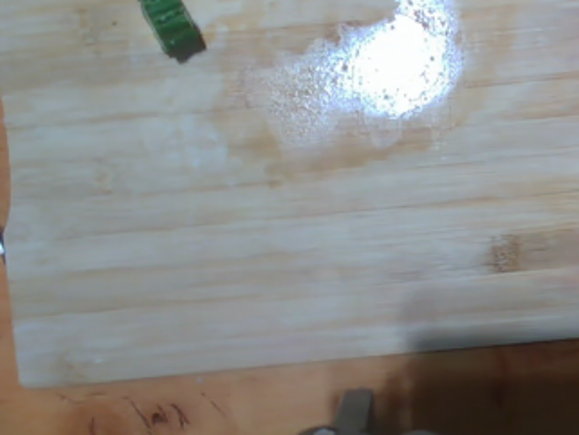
pixel (x=87, y=134) depth from viewpoint ... 427 millimetres
distance camera to pixel (x=403, y=231) ... 407 millimetres
dist pixel (x=71, y=121) to pixel (x=269, y=314) ... 138 millimetres
range to pixel (x=269, y=314) ... 420 millimetres
direct distance pixel (x=489, y=26)–pixel (x=17, y=383) ... 307 millimetres
depth to pixel (x=71, y=121) ... 428 millimetres
